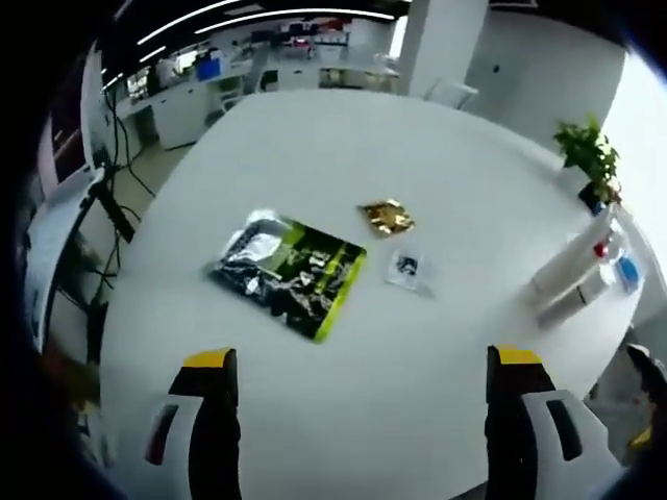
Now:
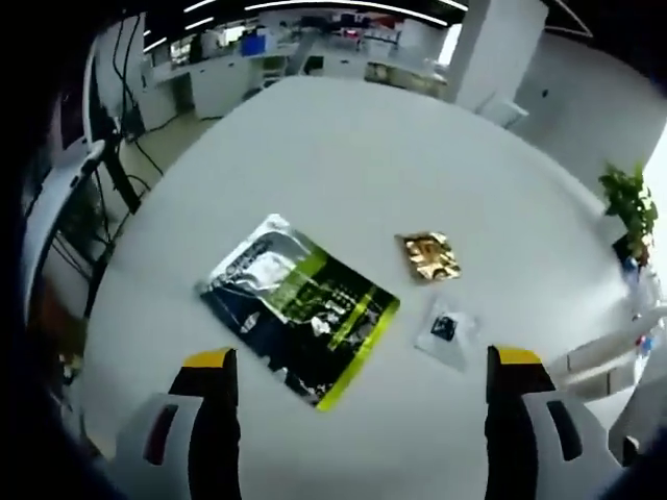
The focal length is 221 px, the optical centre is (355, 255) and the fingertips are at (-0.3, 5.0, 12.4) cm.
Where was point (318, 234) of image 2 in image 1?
[296, 215]
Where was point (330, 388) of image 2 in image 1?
[322, 320]
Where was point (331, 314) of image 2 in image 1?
[314, 267]
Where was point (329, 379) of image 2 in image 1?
[320, 314]
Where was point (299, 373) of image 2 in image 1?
[296, 314]
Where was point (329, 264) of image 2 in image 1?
[308, 233]
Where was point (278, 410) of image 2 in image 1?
[281, 348]
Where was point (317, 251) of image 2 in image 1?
[297, 226]
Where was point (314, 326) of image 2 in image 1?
[302, 278]
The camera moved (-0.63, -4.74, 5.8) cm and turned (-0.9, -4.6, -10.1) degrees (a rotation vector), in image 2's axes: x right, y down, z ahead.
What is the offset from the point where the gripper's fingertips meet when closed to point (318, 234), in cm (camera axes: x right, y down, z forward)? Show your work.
Match in image 1: (296, 215)
Lens distortion: too large to triangulate
Depth ~ 22.7 cm
Right of the camera = (x - centre x) * depth / focal length = (318 - 355) * 22.7 / 221 = -3.8 cm
Down from the camera = (y - centre y) * depth / focal length = (234 - 255) * 22.7 / 221 = -2.2 cm
From the fingertips = (right, down, depth) - fingertips = (-3.8, -2.2, 22.7) - (-0.3, 5.0, 12.4) = (-3.5, -7.2, 10.3) cm
Between the fingers? no
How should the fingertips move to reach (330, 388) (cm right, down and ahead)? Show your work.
Match in image 1: (322, 320)
Lens distortion: too large to triangulate
Depth ~ 14.9 cm
Right of the camera ~ -1.9 cm
Down from the camera ~ 10.3 cm
From the fingertips = (right, down, depth) - fingertips = (-1.9, 10.3, 14.9) - (-0.3, 5.0, 12.4) = (-1.6, 5.3, 2.5) cm
Between the fingers? no
